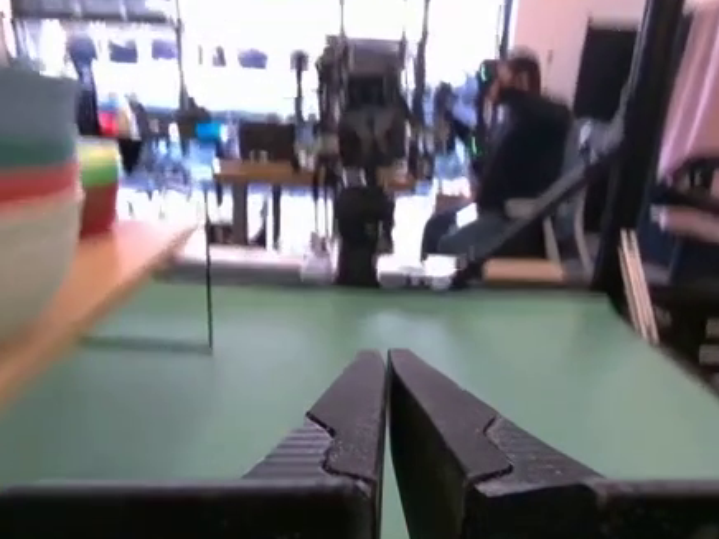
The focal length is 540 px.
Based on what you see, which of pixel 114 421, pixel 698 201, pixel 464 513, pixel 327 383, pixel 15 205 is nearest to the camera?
pixel 464 513

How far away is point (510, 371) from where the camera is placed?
0.578 meters

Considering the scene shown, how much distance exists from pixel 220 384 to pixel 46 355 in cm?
26.7

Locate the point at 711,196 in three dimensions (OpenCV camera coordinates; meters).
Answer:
(0.579, -0.119, 0.903)

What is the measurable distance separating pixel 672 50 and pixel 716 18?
9.053 feet

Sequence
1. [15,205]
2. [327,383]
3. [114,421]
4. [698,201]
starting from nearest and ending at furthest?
[15,205] → [114,421] → [327,383] → [698,201]

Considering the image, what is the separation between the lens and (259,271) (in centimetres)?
82.4

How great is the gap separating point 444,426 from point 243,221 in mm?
2616

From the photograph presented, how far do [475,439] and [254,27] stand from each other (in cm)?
425.3

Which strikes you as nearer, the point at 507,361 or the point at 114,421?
the point at 114,421

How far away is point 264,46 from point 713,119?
287.0 cm

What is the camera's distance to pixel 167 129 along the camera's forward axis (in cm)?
408.5

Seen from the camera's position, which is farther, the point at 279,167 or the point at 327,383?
the point at 279,167

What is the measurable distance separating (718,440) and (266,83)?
3976mm

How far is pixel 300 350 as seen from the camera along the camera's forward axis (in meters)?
0.599

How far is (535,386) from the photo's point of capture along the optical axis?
0.549 meters

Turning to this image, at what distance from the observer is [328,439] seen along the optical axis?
67mm

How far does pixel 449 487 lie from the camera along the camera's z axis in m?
0.066

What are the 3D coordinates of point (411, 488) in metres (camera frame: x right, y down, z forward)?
(0.008, 0.034, 0.083)

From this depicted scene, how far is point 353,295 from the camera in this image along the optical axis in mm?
780

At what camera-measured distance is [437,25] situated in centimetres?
383.5

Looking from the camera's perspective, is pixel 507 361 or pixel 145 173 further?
pixel 145 173

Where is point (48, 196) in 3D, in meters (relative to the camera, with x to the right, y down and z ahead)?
(-0.135, -0.031, 0.225)
